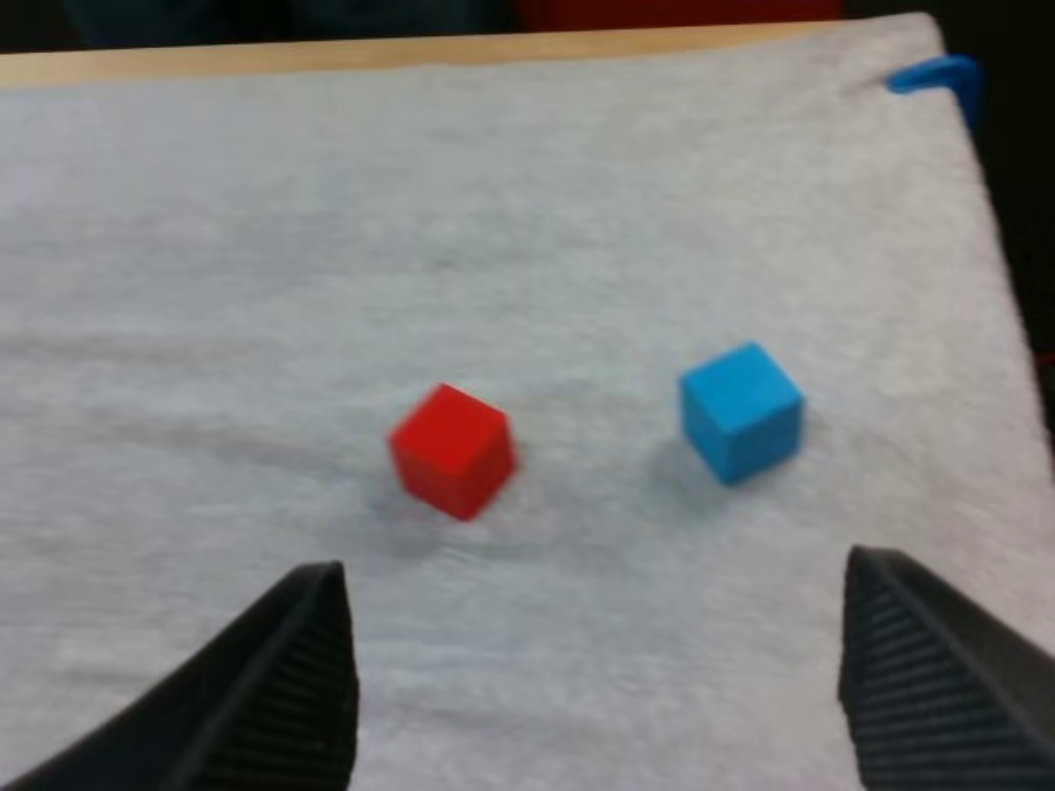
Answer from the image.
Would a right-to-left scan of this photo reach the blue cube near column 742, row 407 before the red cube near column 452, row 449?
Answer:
yes
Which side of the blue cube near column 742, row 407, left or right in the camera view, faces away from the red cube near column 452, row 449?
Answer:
right
